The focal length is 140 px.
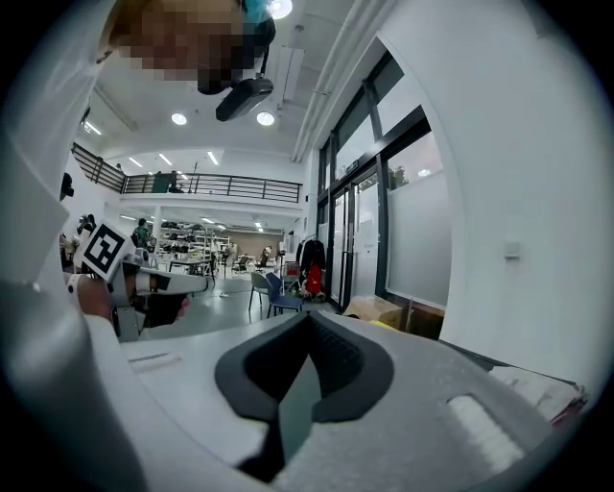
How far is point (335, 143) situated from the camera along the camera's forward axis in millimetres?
3401

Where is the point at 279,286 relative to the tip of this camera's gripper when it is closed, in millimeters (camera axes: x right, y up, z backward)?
(-404, -653, -2052)

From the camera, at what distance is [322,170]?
4.240m

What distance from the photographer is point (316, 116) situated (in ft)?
10.726

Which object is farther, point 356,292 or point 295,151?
point 295,151

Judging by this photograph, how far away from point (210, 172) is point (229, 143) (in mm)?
1346

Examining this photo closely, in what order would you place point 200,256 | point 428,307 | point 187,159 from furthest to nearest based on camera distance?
point 187,159
point 200,256
point 428,307

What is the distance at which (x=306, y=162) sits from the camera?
16.279 ft

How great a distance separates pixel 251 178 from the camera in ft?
15.912

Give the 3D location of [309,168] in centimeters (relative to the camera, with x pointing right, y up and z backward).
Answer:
(9.8, 236.6, -447.3)

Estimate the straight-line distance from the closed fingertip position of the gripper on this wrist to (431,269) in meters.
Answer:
1.536

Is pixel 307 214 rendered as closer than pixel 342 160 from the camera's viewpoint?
No

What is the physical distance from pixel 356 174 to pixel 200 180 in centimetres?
539.5

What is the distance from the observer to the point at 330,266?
3.147 meters

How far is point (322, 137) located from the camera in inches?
151.07

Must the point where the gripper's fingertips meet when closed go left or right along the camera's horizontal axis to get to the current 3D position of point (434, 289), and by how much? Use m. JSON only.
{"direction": "right", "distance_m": 1.164}

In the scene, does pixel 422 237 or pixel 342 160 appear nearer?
pixel 422 237

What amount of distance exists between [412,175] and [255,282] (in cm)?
266.3

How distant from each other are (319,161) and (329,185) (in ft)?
5.391

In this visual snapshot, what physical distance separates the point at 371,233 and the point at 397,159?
40.40 inches

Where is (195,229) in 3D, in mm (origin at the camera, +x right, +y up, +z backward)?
(-3800, 401, -4264)

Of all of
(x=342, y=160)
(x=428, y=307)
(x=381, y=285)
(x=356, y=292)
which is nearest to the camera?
(x=428, y=307)

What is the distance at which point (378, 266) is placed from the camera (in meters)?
1.713

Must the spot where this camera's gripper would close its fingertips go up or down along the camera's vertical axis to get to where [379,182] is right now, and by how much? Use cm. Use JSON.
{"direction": "up", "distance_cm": 83.2}

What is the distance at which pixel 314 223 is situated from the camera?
4174mm

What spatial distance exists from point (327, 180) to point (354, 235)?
2.164 metres

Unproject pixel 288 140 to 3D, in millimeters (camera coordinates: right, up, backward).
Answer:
(-662, 3663, -4694)
